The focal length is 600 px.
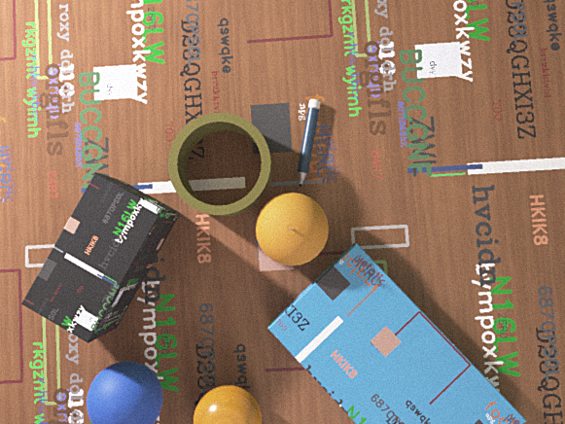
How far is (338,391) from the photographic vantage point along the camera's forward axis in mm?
549

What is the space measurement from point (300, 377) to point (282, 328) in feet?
0.195

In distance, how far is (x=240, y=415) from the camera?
0.526 m

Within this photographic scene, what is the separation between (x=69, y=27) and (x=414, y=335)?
1.468ft

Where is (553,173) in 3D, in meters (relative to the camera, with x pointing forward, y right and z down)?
(0.578, 0.257, -0.037)

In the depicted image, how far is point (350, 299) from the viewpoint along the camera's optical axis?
1.808ft

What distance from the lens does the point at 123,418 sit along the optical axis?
1.690 ft

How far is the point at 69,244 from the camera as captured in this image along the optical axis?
50.5 centimetres

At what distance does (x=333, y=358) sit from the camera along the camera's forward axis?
55.0cm

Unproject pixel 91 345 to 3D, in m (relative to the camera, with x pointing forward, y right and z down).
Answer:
(0.583, -0.184, 0.129)

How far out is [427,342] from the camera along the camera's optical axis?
54.8cm

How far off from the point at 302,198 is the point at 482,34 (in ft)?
0.799

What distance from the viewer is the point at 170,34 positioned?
592 millimetres

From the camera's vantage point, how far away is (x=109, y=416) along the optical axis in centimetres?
51.5

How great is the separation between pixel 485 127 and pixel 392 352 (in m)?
0.230

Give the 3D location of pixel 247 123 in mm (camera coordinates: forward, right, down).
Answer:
(538, -32, -80)

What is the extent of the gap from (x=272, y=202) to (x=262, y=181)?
2.1 centimetres
